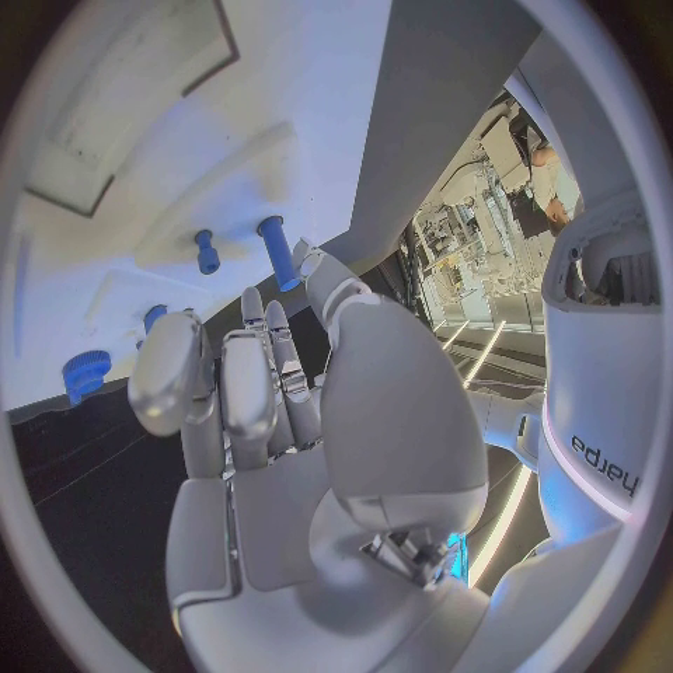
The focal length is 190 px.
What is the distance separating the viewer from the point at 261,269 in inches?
8.38

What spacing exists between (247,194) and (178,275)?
0.078 m

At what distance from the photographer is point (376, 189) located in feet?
0.599

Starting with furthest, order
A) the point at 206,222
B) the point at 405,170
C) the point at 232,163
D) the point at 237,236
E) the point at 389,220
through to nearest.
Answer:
the point at 389,220 > the point at 405,170 > the point at 237,236 > the point at 206,222 > the point at 232,163

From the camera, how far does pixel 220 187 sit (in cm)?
8.2

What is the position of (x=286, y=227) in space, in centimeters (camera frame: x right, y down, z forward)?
(-3.9, -7.9, 16.0)

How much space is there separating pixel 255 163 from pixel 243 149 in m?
0.013

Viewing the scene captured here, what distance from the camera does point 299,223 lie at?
166 millimetres

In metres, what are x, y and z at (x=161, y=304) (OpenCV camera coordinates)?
(-0.151, -0.022, 0.131)

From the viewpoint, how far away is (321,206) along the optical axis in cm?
16.2

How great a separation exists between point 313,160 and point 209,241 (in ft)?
0.262

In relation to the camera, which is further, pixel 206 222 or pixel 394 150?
pixel 394 150

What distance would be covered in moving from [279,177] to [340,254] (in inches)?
9.13

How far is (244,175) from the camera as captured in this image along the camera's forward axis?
0.283ft

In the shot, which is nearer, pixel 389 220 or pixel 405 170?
pixel 405 170

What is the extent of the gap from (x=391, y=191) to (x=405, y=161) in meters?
0.047

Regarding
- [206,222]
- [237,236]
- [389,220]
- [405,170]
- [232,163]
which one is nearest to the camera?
[232,163]

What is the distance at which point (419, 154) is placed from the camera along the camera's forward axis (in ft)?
0.483

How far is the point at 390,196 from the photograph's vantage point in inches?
8.31

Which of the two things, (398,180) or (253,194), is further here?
(398,180)

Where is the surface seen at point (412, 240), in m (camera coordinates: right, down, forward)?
(0.274, -0.251, 0.557)

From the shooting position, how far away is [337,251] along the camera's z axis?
307 millimetres

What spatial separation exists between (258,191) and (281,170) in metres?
0.018
